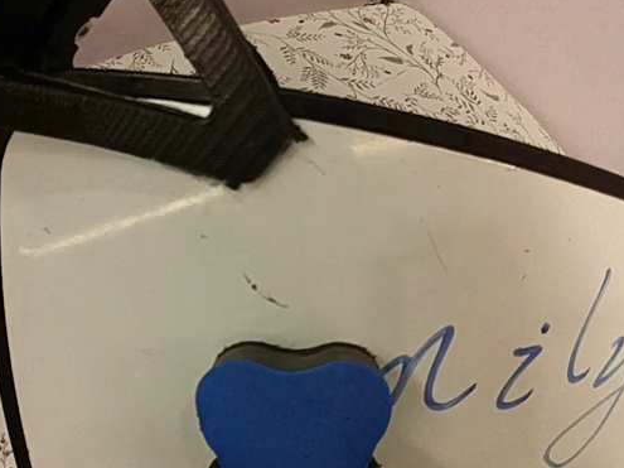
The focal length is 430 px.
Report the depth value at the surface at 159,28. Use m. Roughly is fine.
~0.45 m

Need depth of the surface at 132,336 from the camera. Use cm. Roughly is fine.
~9 cm

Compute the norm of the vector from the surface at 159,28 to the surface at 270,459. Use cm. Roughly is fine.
~50 cm

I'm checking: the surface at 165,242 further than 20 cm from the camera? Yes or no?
no

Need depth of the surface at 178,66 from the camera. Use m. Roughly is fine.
~0.42 m

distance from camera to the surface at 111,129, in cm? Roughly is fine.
~7 cm

